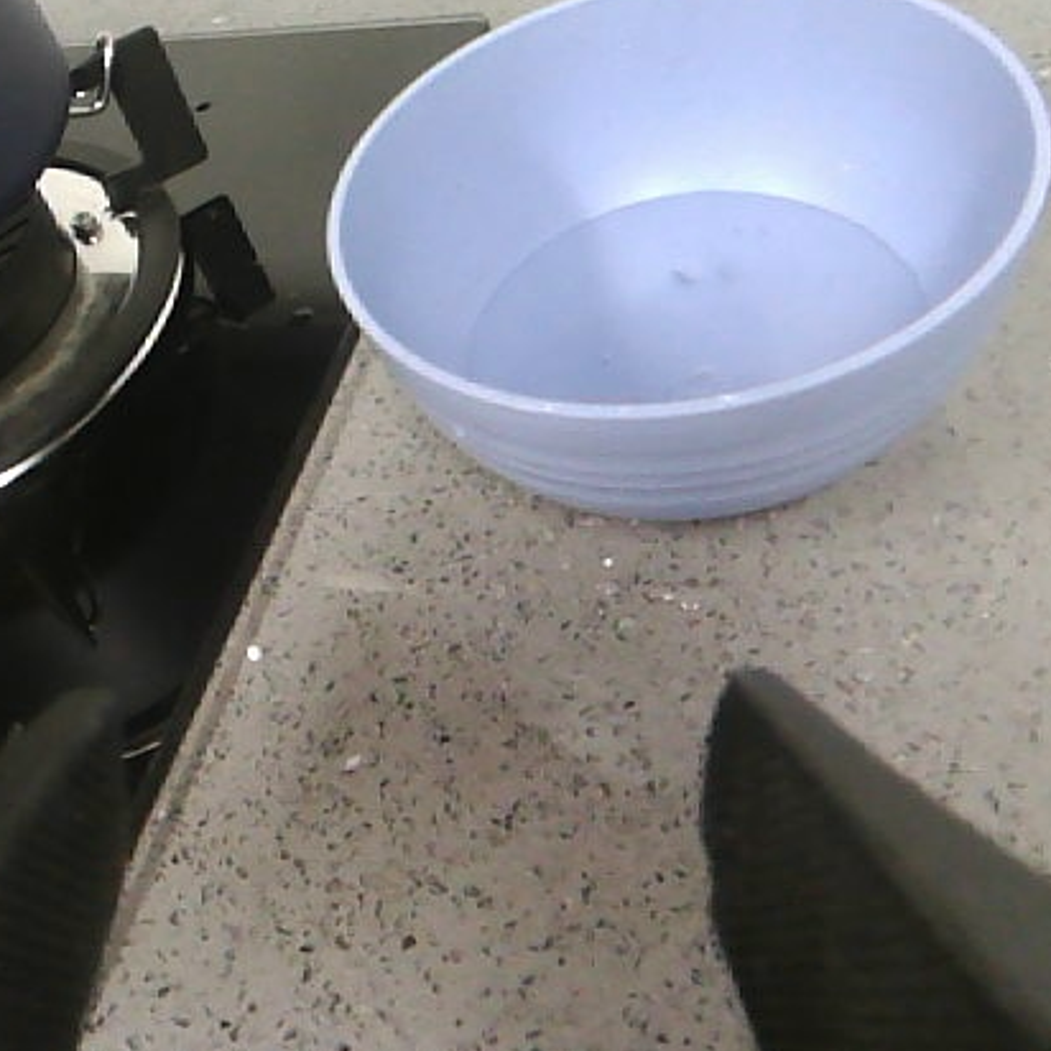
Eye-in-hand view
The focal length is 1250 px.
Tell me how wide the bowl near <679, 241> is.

14.7 cm

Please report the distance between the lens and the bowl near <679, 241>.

32.8 cm

